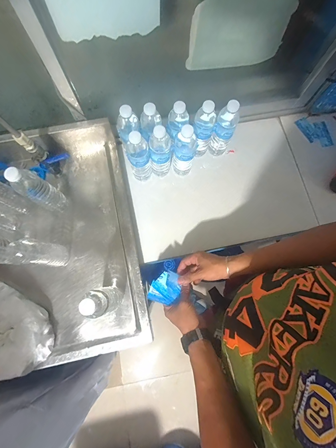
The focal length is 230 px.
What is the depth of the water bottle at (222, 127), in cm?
69.9
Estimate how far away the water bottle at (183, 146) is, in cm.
67.9
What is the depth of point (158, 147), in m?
0.643
